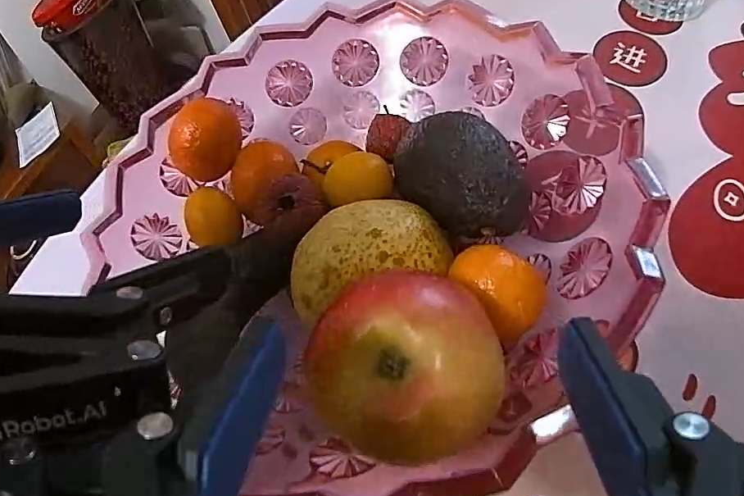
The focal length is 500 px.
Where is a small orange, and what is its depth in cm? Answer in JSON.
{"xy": [503, 281], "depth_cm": 18.5}
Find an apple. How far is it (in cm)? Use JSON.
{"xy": [403, 355], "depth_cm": 14.5}
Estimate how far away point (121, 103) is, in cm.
113.7
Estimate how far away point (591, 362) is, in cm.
9.9
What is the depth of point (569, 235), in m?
0.219
